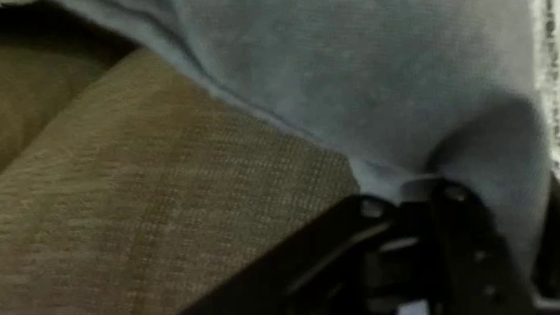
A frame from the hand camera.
<question>Find the depth of pixel 157,144.</question>
<answer>Its depth is about 17.9 in.</answer>
<question>Pixel 61,212 is how far from the camera?</question>
<answer>I'd say 17.0 in.</answer>
<question>the depth at pixel 65,176?</question>
<answer>Its depth is about 17.8 in.</answer>
<question>the depth at pixel 58,263?</question>
<answer>I'd estimate 16.3 in.</answer>
